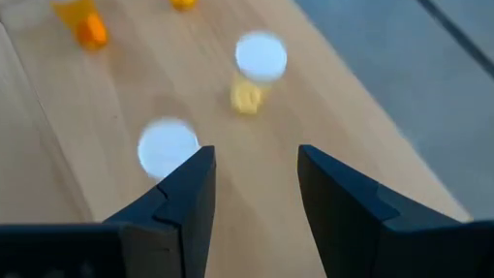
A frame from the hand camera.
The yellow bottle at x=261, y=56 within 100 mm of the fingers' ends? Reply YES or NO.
YES
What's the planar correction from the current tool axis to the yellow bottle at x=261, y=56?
right by 4 mm, then up by 23 mm
